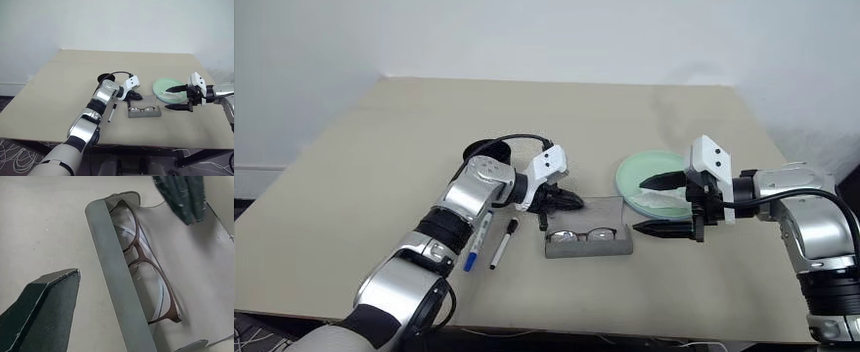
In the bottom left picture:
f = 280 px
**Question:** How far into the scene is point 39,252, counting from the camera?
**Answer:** Approx. 25.7 cm

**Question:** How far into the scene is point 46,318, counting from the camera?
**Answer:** Approx. 7.5 cm

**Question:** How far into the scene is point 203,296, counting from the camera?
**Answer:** Approx. 23.7 cm

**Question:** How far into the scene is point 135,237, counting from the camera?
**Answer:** Approx. 26.0 cm

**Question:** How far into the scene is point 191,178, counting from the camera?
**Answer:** Approx. 19.6 cm

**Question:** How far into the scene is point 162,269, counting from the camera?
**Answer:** Approx. 24.8 cm

